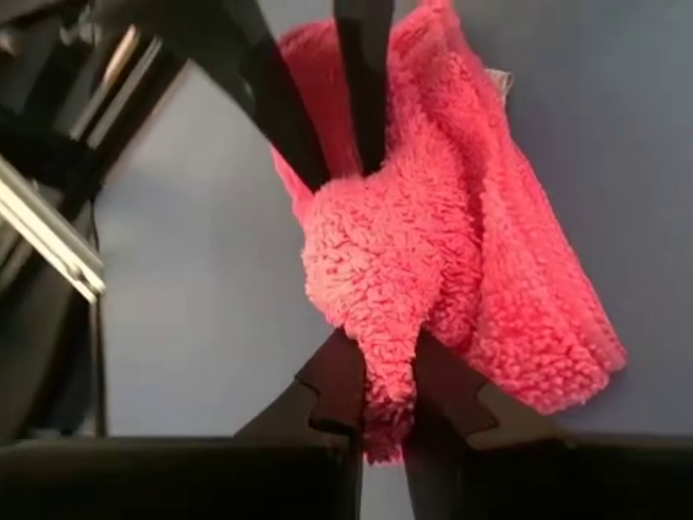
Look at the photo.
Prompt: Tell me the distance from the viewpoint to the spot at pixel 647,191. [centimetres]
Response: About 11.4cm from the camera.

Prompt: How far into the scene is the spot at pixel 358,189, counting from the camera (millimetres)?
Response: It's roughly 110mm from the lens.

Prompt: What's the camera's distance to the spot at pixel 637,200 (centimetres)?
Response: The depth is 11.5cm.

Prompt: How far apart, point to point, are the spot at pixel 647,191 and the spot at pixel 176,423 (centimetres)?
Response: Roughly 20.3cm.

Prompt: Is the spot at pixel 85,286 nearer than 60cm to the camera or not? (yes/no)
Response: Yes.

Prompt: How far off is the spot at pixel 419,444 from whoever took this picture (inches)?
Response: Somewhere near 3.4in.

